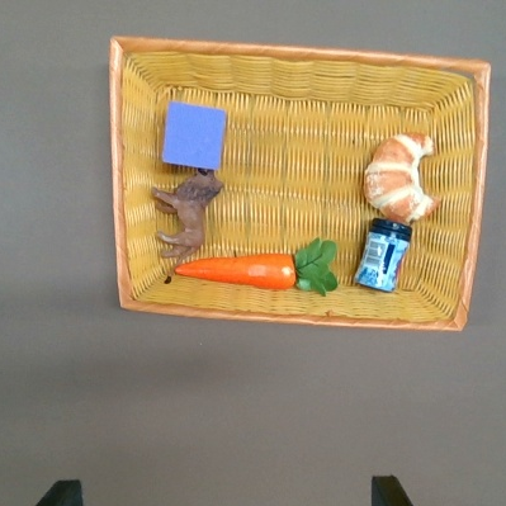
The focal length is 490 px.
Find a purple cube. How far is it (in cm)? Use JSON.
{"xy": [195, 127], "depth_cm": 50.6}
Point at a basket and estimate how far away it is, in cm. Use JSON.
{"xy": [311, 110], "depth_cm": 56.4}
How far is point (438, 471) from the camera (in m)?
0.642
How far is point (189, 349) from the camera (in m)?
0.610
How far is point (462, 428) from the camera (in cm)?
63.3
